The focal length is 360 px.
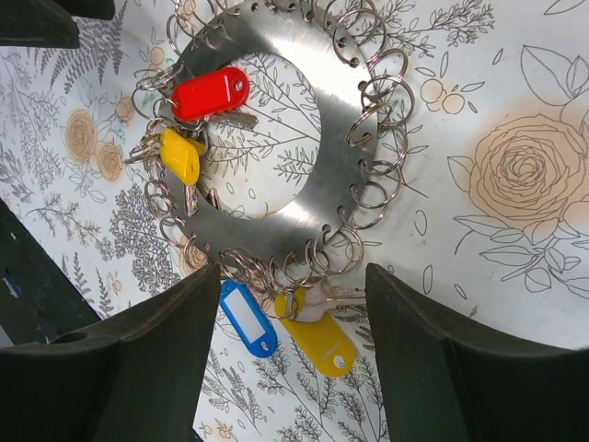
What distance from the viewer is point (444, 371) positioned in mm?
70

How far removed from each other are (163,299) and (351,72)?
12.6 cm

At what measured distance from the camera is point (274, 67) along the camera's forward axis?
0.183m

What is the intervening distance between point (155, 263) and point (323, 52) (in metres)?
0.168

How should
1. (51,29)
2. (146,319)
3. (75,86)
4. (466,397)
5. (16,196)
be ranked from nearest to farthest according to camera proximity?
(466,397)
(146,319)
(51,29)
(75,86)
(16,196)

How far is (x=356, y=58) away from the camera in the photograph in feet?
0.530

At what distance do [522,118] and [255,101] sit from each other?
123 mm

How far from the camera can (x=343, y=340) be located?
0.171 meters

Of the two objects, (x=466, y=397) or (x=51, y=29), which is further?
(x=51, y=29)

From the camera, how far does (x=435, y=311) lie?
0.093m

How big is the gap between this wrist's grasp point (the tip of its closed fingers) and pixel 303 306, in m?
0.029

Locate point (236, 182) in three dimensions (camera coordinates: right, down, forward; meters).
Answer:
(-0.033, -0.024, 0.202)

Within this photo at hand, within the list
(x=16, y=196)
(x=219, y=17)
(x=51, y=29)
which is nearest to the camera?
(x=51, y=29)

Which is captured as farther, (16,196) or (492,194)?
(16,196)

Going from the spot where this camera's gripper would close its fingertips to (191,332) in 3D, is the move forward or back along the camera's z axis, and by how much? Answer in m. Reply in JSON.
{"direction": "back", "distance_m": 0.041}

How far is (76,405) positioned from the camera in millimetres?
57

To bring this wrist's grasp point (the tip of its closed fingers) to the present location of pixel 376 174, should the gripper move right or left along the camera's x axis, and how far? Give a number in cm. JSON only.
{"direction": "right", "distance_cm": 3.7}

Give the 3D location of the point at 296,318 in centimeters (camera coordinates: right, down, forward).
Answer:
(0.1, 4.3, 16.8)

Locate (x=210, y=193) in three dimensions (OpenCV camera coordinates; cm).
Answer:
(-4.9, -1.8, 21.1)

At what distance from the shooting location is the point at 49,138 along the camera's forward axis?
29.5cm

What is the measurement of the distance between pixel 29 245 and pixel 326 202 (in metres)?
0.305

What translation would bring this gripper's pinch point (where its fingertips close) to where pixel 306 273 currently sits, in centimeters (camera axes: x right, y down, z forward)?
(0.7, 0.6, 3.6)

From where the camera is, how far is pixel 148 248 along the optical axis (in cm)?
24.4

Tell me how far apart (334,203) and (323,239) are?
18 mm

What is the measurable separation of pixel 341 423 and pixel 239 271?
9.5 cm

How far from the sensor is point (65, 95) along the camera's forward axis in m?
0.277

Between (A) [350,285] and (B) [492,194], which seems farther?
(A) [350,285]
